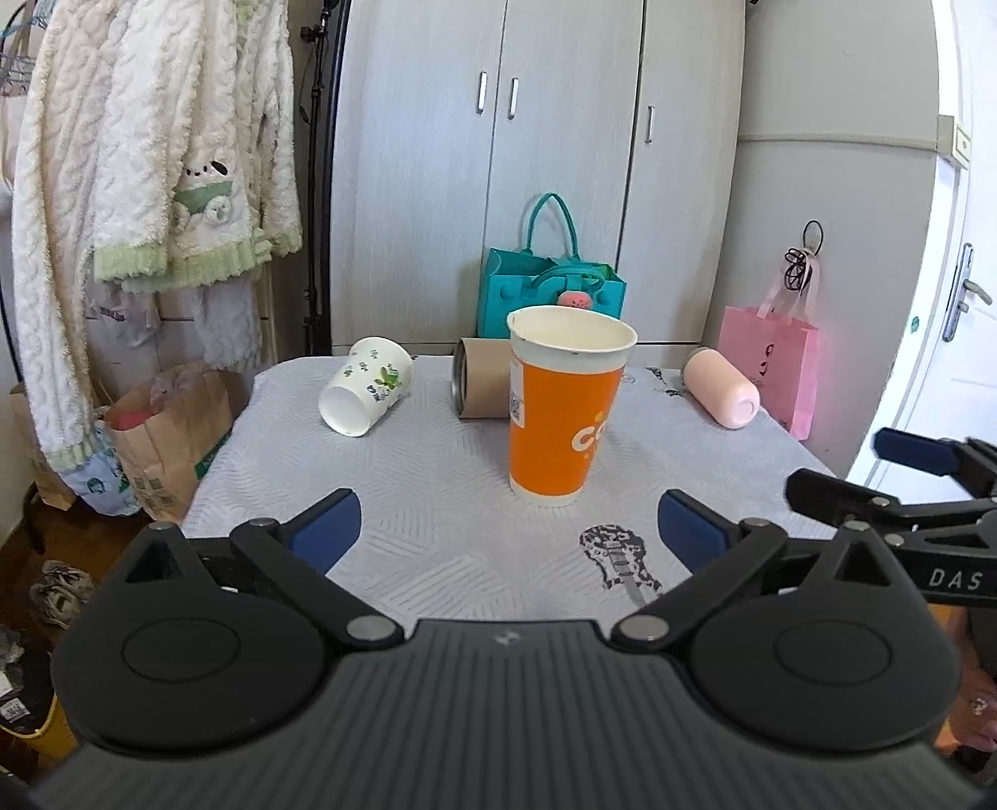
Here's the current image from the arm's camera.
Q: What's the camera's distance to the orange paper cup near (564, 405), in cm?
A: 29.4 centimeters
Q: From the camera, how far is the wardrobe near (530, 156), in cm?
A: 96.4 centimeters
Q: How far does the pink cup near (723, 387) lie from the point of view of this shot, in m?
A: 0.475 meters
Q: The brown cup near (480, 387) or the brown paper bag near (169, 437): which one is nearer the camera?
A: the brown cup
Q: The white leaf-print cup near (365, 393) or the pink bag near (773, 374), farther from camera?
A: the pink bag
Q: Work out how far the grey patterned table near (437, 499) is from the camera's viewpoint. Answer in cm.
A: 33.4 centimeters
